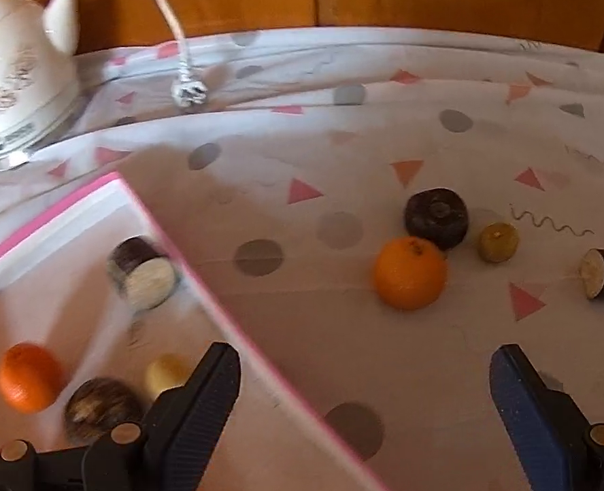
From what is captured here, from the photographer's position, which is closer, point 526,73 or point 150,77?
point 526,73

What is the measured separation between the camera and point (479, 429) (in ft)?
0.58

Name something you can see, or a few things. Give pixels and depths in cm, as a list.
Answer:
- dark fruit (437, 217): 24.4 cm

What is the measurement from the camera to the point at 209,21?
0.42 m

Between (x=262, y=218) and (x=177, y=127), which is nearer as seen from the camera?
(x=262, y=218)

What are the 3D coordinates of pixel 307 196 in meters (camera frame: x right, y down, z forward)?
(0.003, -0.034, 0.288)

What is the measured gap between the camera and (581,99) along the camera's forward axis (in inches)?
13.15

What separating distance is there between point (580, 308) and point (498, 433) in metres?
0.10

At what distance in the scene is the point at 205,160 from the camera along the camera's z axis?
0.32 m

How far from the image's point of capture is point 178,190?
11.86 inches

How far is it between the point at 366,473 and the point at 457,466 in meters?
0.06

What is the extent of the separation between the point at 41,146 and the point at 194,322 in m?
0.30

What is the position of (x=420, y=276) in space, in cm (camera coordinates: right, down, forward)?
(6.1, 1.6, 20.9)

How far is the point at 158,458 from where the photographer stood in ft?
0.22

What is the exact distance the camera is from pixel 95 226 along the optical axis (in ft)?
0.92

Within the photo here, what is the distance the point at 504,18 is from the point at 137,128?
16.62 inches

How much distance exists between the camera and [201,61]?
1.412 ft
